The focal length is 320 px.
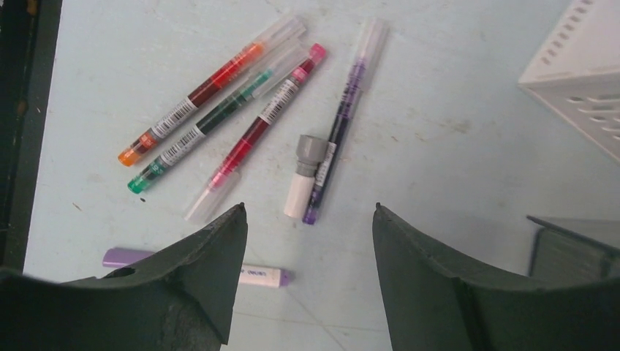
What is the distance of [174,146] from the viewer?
0.196 metres

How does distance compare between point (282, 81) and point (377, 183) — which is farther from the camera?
point (377, 183)

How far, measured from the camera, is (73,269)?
0.688ft

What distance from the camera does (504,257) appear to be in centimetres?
25.2

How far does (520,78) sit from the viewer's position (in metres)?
0.225

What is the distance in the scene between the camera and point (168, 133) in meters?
0.197

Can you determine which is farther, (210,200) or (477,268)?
(210,200)

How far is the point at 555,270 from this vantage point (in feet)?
0.744

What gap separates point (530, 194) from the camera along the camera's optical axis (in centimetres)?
24.5

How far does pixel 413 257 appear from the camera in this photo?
0.295 ft

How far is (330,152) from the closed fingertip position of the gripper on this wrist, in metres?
0.070

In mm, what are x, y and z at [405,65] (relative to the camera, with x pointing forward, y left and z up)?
(214, -63, 75)

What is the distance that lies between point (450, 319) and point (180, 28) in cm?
20.6

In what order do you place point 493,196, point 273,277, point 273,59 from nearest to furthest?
point 273,59
point 273,277
point 493,196

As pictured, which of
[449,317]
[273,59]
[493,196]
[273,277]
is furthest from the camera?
[493,196]

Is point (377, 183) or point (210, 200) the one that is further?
point (377, 183)

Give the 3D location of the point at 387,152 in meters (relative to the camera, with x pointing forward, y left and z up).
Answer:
(0.224, -0.053, 0.016)

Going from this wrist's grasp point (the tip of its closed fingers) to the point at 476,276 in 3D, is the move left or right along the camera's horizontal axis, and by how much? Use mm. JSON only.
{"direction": "right", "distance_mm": 38}

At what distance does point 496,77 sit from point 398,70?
0.241ft

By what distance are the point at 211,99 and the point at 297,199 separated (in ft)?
0.279

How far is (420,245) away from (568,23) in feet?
0.723

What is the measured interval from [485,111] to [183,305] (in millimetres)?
232

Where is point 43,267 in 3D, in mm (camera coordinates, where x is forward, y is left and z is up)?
(207, 179, -61)

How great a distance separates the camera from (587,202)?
0.253 meters

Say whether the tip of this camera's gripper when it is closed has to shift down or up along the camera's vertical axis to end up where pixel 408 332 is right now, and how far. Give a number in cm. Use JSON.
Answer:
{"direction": "down", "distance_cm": 3.1}

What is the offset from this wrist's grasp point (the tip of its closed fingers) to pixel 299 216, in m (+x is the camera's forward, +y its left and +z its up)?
(0.062, 0.007, -0.011)

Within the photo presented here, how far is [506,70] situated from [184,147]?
0.747ft
